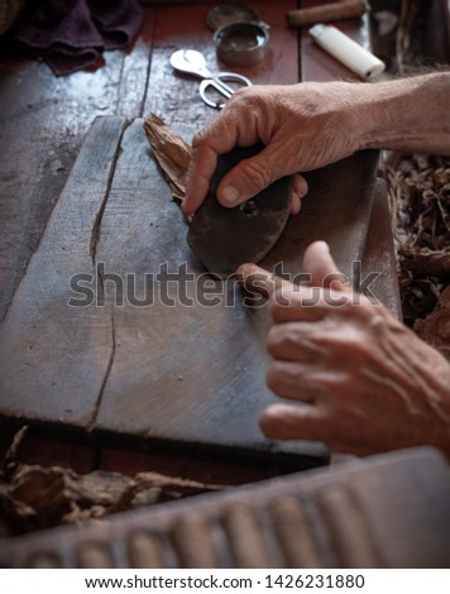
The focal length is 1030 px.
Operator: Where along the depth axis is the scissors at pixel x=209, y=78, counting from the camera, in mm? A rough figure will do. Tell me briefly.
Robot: Roughly 1054 millimeters from the viewpoint.
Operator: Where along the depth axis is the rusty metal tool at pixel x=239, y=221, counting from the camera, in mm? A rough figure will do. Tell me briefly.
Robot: Roughly 860 millimeters from the viewpoint.
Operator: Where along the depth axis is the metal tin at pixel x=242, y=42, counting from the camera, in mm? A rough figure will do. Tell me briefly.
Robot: Roughly 1093 millimeters from the viewpoint.
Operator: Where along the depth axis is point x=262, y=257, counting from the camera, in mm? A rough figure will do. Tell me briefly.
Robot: Roughly 851 millimeters from the viewpoint.
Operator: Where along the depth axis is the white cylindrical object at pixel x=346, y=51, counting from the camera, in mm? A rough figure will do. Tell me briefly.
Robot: Roughly 1077 millimeters from the viewpoint.
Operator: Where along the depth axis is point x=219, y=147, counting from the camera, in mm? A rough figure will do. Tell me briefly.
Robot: Roughly 864 millimeters from the viewpoint.
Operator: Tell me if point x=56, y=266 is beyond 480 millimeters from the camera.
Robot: Yes.
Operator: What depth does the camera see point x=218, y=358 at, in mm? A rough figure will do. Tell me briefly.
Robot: I'd estimate 796 millimeters.
